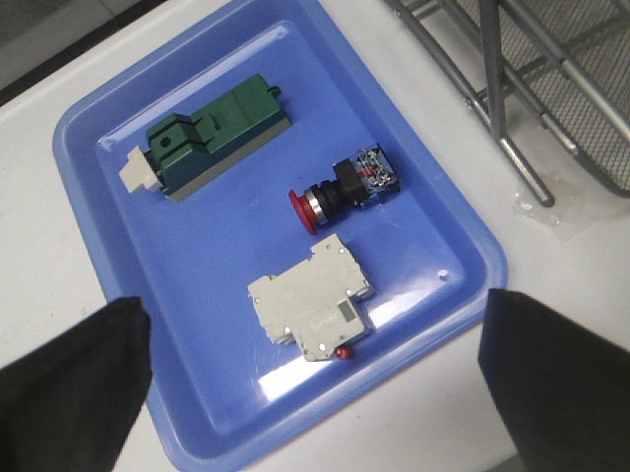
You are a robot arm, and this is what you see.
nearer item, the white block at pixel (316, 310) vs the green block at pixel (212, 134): white block
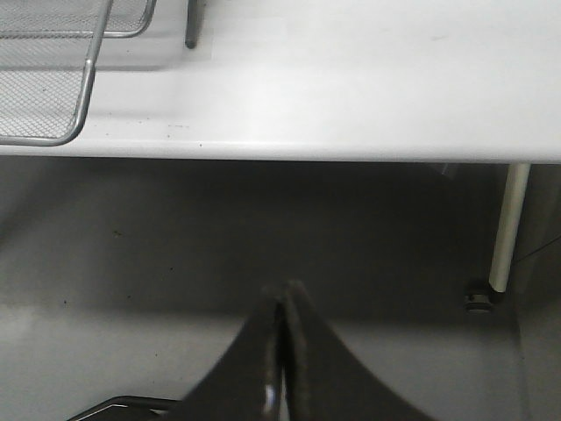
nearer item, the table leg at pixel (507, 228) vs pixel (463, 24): pixel (463, 24)
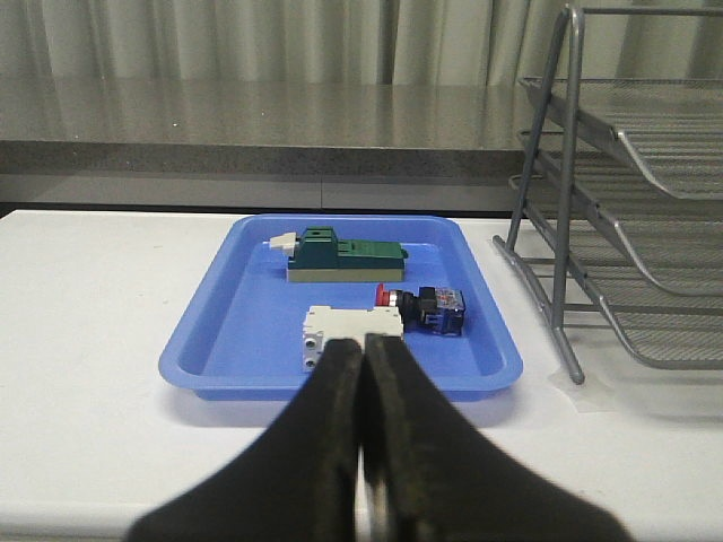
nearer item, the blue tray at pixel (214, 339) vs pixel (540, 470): pixel (540, 470)
